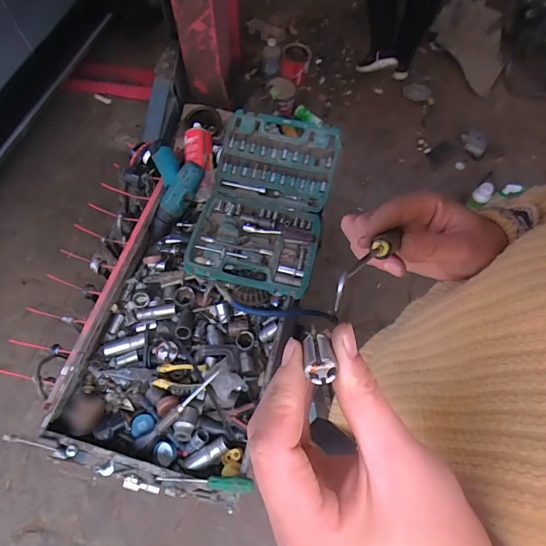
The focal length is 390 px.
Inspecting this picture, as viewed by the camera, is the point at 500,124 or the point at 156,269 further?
the point at 500,124

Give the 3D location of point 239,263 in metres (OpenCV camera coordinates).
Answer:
(-0.065, -0.019, 0.751)

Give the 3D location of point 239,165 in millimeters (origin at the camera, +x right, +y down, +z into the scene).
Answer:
(-71, -229, 803)

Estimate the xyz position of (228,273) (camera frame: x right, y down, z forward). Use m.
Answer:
(-0.085, -0.001, 0.731)

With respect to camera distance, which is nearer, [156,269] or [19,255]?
[156,269]

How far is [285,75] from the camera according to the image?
179.9 centimetres

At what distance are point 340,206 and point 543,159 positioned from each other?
4.009 feet

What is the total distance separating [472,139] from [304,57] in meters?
0.966

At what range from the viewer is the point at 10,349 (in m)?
1.334

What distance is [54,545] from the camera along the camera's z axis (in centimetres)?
116.7

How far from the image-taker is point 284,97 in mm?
1640

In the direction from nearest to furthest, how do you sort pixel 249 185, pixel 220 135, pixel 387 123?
1. pixel 249 185
2. pixel 220 135
3. pixel 387 123

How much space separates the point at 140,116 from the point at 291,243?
3.994 feet

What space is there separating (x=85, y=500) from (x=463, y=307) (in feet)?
4.397

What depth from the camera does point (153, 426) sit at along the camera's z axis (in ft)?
2.229

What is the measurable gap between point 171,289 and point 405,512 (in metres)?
0.655

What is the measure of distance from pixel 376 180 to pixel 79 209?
4.180ft

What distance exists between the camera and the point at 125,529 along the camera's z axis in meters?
1.195

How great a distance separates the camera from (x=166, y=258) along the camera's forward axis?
0.814 m

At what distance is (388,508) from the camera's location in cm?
16.4

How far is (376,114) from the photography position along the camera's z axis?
191.9 cm

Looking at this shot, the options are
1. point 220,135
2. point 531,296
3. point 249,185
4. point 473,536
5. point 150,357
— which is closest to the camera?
point 473,536
